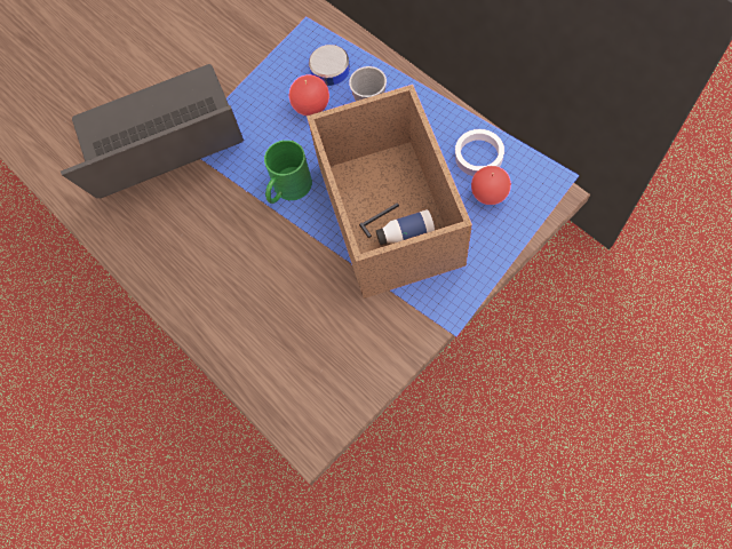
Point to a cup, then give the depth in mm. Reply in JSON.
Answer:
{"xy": [367, 82], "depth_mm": 1463}

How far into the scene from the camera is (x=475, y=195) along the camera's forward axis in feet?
4.447

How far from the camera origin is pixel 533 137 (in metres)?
2.064

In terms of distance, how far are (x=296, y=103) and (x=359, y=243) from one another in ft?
1.040

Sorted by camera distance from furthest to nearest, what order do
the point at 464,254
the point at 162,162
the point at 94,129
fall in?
the point at 94,129 → the point at 162,162 → the point at 464,254

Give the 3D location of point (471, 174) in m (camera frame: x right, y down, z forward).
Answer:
(0.206, -0.195, 1.407)

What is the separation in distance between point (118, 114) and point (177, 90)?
133 mm

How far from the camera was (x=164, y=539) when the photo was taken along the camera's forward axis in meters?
1.962

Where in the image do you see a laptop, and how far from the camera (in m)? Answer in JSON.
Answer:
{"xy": [148, 120], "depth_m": 1.503}

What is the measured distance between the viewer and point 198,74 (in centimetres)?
154.0

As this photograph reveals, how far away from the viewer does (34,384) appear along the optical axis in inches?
85.00

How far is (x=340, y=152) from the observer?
1.406 m

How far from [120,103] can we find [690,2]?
1.146m

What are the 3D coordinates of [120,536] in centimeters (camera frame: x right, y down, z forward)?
(-67.0, 71.7, 197.2)

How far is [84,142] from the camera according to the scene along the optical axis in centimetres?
149.3

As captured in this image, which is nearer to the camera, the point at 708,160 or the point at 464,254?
the point at 464,254

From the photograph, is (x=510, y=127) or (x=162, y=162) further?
(x=510, y=127)

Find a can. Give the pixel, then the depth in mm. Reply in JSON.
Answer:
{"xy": [329, 64], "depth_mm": 1497}

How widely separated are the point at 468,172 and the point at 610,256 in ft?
3.161

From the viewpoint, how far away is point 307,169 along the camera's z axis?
4.496 ft
